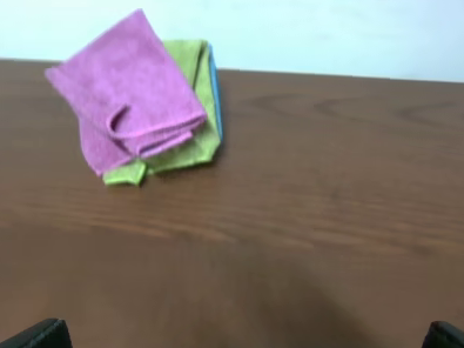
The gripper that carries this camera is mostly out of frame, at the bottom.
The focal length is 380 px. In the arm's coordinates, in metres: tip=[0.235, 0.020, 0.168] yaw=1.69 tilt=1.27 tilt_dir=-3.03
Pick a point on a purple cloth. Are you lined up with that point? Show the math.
Purple cloth: at (123, 86)
Spot straight below the gripper: below the image
Gap right in the image: about -0.115 m
Gap up in the image: about 0.304 m
Image right, in the arm's axes = (cos(yaw), sin(yaw)) = (cos(1.69), sin(1.69)) = (-0.119, 0.993)
Image up, in the arm's axes = (-sin(yaw), cos(yaw)) = (-0.993, -0.119)
Move = gap right * image right + gap up * image up = -0.115 * (-0.119, 0.993) + 0.304 * (-0.993, -0.119) = (-0.288, -0.150) m
New position = tip + move = (0.235, 0.020) + (-0.288, -0.150) = (-0.053, -0.130) m
Length of the move = sqrt((-0.288)^2 + (-0.150)^2) = 0.325 m
Lined up (within 0.02 m)? 0.325 >= 0.02, so no
